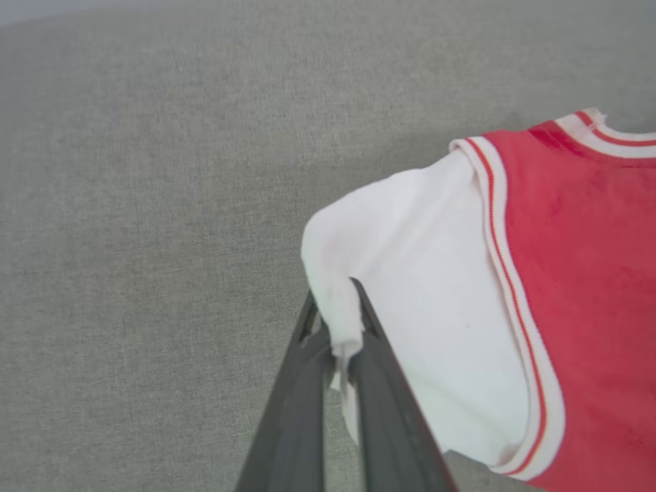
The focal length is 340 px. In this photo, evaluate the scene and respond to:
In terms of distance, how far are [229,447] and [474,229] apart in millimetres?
175

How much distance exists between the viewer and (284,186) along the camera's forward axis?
0.20 m

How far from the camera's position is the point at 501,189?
0.17 meters

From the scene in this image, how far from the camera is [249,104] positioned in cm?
21.1

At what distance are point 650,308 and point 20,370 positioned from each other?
1.150ft

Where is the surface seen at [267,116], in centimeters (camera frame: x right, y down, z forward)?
(-3.7, -8.1, 20.9)

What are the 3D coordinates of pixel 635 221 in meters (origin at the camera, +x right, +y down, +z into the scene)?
(0.173, -0.014, 0.177)

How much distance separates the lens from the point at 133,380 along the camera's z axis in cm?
18.8

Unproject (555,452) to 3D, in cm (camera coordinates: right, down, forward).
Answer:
(11.1, 10.1, 15.8)

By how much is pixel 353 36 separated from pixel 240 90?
8.5 centimetres

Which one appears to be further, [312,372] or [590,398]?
[590,398]

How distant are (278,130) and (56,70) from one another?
154 mm

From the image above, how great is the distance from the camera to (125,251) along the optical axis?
0.20 meters

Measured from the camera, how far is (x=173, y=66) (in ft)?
0.71

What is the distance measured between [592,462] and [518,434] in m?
0.04

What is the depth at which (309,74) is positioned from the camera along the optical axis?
21.5cm

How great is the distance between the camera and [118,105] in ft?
0.69

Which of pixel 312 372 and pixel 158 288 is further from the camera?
pixel 158 288

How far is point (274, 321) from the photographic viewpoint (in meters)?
0.19

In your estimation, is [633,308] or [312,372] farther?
[633,308]

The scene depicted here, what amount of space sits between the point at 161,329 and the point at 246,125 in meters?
0.13
